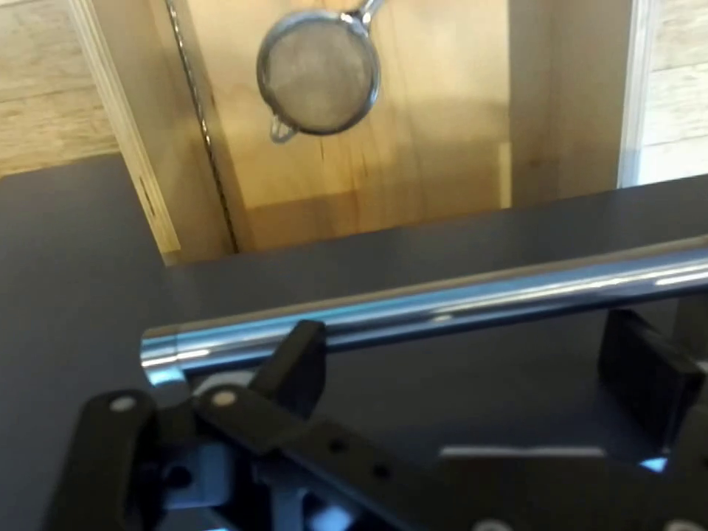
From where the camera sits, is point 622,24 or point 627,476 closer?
point 627,476

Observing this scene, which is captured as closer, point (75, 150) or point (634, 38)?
point (634, 38)

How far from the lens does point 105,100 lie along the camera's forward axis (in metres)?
0.262

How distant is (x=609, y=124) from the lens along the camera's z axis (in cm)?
29.7

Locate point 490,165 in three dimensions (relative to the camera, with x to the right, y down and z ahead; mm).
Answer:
(96, -70, 380)

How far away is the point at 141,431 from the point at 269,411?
0.023 m

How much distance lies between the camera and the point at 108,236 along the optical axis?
0.576m

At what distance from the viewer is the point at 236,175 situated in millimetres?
373

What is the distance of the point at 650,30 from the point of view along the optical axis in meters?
0.259

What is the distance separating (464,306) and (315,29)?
234 mm

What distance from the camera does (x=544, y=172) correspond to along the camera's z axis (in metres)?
0.384

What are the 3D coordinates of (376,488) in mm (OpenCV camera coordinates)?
(3, 33, 79)

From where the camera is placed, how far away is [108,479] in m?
0.085

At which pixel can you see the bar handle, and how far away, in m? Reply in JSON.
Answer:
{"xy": [450, 303], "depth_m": 0.157}

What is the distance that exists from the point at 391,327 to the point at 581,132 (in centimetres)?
23.8

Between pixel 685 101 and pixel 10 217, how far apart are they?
1.063m

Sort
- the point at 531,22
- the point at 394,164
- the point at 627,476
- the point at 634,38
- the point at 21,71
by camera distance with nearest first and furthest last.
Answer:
1. the point at 627,476
2. the point at 634,38
3. the point at 531,22
4. the point at 394,164
5. the point at 21,71

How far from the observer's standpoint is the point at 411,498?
7.5cm
